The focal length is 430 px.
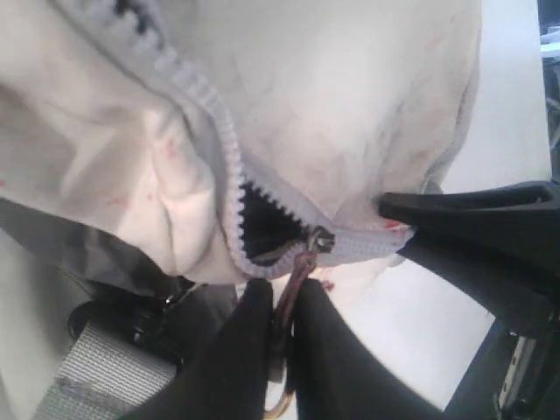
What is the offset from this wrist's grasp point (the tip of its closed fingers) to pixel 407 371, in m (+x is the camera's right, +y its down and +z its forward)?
(0.115, 0.132, 0.274)

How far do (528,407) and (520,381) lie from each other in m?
0.011

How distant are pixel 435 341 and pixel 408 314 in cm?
6.5

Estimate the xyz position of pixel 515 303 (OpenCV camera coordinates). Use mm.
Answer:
(92, 43, 168)

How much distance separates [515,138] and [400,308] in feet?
1.150

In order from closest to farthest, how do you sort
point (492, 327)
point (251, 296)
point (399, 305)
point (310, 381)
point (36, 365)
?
1. point (310, 381)
2. point (251, 296)
3. point (36, 365)
4. point (399, 305)
5. point (492, 327)

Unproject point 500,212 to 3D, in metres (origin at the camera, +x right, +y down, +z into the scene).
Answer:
(0.083, 0.008, 0.163)

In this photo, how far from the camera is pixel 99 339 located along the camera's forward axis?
15.1cm

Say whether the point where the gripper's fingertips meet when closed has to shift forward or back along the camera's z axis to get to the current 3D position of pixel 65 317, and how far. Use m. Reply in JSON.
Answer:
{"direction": "forward", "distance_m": 0.040}

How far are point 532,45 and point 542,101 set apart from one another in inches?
3.78

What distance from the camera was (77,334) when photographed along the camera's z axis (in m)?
0.153

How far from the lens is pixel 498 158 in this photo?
0.549 meters

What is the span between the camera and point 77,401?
0.149 meters

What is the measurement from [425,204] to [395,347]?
0.243 meters

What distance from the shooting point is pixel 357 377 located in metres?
0.072

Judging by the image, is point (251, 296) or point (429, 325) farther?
point (429, 325)

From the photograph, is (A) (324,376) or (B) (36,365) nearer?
(A) (324,376)

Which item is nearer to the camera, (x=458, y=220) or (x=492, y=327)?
(x=458, y=220)

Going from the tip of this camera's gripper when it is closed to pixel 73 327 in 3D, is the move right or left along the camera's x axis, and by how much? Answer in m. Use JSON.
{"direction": "left", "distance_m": 0.074}

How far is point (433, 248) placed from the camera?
18.2 cm

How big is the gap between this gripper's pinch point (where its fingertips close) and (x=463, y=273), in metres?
0.093

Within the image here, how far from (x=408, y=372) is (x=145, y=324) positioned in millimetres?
310

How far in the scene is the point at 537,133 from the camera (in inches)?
26.37

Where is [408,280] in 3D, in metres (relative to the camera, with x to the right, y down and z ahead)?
(0.118, 0.081, 0.393)

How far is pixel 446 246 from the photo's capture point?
18.0cm

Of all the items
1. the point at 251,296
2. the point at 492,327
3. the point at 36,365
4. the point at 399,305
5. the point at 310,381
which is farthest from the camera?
the point at 492,327

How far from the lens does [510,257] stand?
6.54 inches
